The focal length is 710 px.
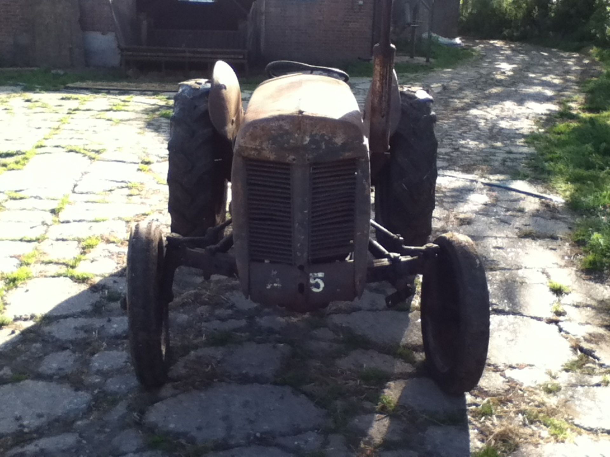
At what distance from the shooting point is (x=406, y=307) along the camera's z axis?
14.1 ft

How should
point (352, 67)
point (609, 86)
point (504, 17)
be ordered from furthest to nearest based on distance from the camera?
point (504, 17) > point (352, 67) > point (609, 86)

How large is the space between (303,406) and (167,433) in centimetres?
63

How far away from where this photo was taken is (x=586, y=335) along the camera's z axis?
13.2 ft

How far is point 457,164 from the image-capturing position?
7.38m

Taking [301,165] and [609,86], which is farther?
[609,86]

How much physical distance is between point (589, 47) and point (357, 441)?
18.3m

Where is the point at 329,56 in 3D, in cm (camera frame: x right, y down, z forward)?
(51, -351, 1452)

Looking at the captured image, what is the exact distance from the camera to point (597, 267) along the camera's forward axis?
490 cm

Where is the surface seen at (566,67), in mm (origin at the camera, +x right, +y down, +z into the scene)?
(5823, -3582, 15836)

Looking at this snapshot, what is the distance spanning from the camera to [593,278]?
4781 millimetres

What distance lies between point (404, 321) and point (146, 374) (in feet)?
5.28

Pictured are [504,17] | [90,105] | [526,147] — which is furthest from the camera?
[504,17]

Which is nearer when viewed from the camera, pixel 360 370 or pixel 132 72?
pixel 360 370

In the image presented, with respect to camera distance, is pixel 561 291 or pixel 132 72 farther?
pixel 132 72

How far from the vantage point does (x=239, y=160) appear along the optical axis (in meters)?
3.16

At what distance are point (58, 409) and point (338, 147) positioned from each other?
5.64 ft

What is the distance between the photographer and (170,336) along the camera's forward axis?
3881mm

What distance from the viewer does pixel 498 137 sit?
28.7 ft

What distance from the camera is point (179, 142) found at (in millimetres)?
4078

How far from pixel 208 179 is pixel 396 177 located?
1090 millimetres

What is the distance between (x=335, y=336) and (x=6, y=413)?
5.60 feet

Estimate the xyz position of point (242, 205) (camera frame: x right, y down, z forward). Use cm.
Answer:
(-28, -11, 321)
